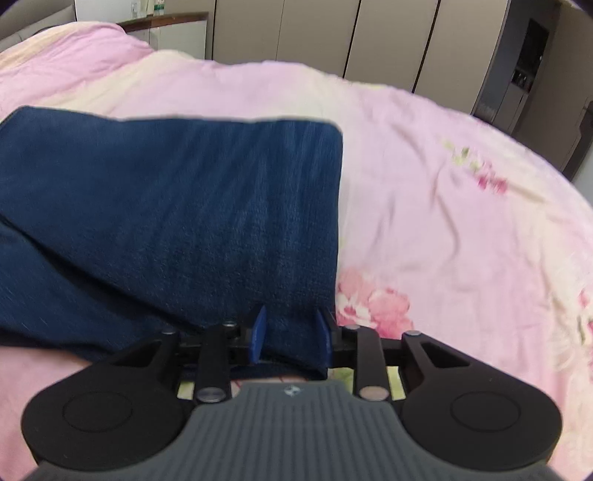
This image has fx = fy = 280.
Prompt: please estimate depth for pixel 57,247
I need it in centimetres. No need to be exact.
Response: Roughly 14 centimetres from the viewpoint.

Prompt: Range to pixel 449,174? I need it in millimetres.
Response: Roughly 313 millimetres from the viewpoint.

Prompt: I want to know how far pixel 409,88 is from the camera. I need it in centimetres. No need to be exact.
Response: It's roughly 137 centimetres from the lens.

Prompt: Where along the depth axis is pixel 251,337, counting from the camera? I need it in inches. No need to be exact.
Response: It's roughly 4 inches from the lens.

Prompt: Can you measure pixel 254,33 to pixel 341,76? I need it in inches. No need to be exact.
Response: Roughly 24 inches in a straight line.

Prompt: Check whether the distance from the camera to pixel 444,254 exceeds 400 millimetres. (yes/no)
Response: No.

